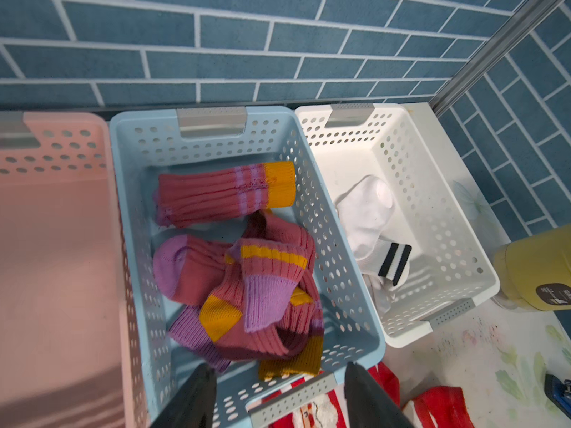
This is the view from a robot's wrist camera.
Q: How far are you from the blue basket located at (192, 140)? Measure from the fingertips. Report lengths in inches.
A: 10.4 inches.
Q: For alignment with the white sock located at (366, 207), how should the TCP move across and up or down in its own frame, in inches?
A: Right by 5.4 inches, down by 2.3 inches.
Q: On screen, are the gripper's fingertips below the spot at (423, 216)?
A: Yes.
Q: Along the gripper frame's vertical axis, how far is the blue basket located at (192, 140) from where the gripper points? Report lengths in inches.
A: Up by 1.8 inches.
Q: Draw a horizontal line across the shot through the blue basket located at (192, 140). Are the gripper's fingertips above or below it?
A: Below.
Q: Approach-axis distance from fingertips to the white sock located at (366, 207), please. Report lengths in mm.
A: 298 millimetres.
